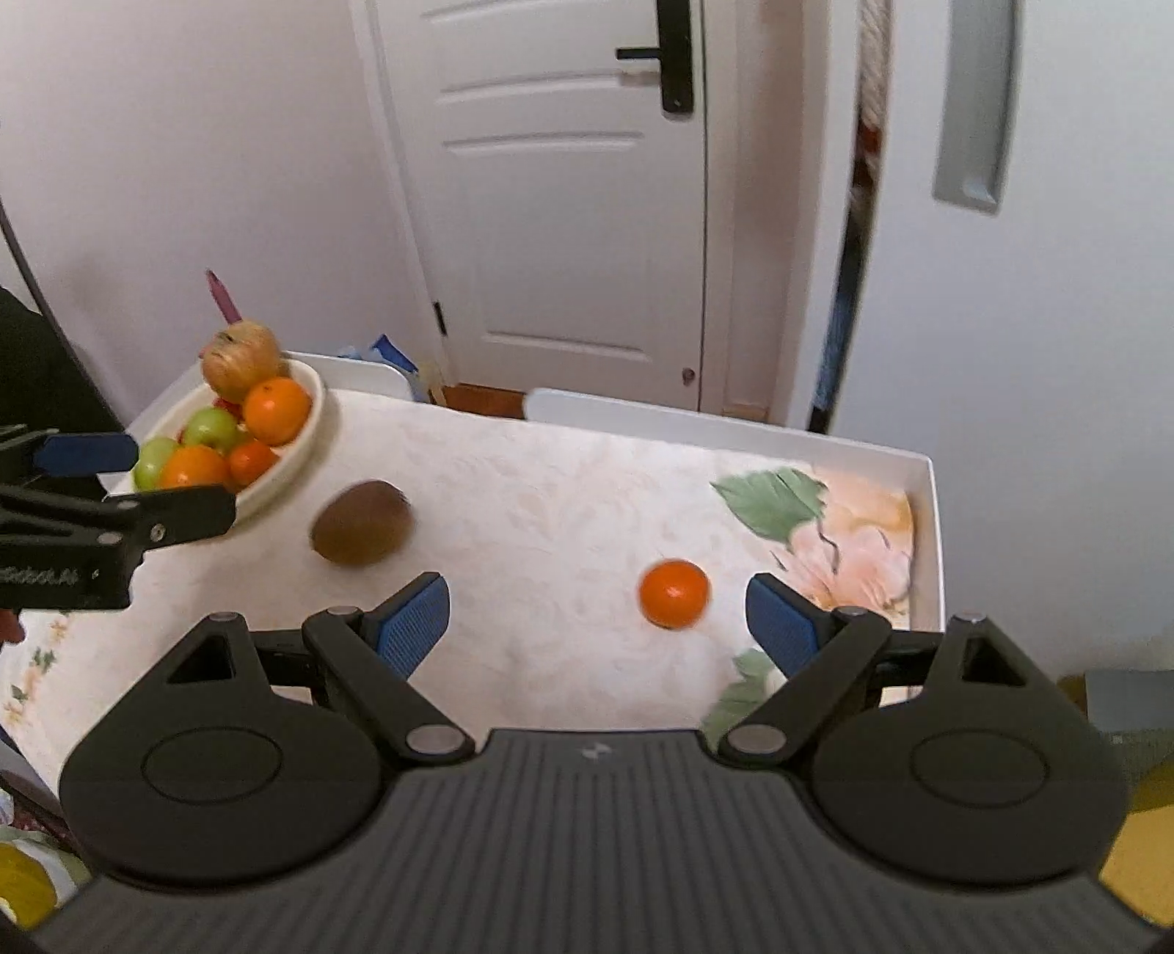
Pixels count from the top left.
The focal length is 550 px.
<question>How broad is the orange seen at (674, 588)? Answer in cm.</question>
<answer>3.5 cm</answer>
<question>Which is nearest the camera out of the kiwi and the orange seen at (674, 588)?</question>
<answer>the orange</answer>
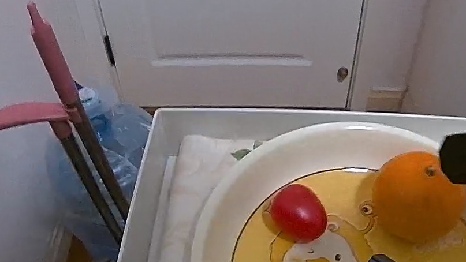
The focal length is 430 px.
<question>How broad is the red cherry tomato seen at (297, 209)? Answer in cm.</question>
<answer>3.5 cm</answer>
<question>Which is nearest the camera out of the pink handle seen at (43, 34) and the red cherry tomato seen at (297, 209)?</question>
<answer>the red cherry tomato</answer>
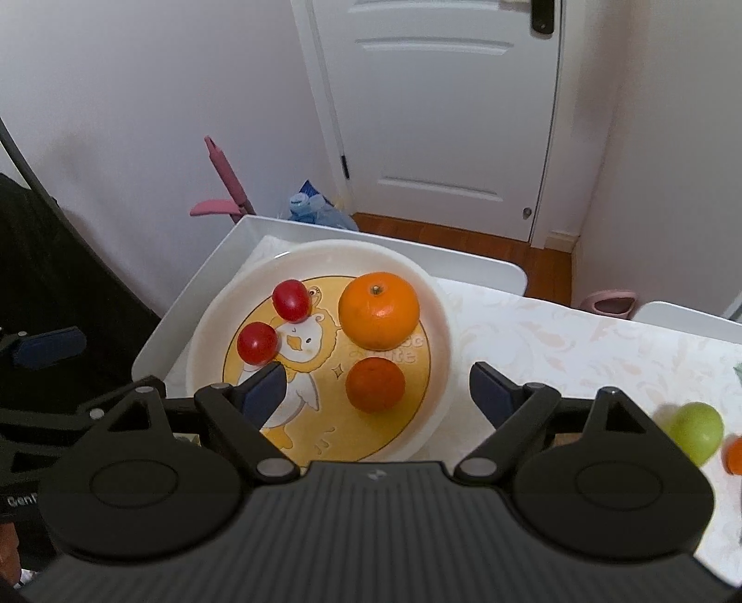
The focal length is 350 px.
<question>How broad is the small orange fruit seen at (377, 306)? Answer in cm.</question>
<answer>5.6 cm</answer>
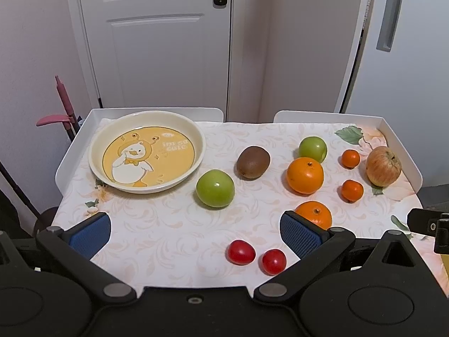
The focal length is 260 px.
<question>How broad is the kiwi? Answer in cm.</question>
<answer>4.7 cm</answer>
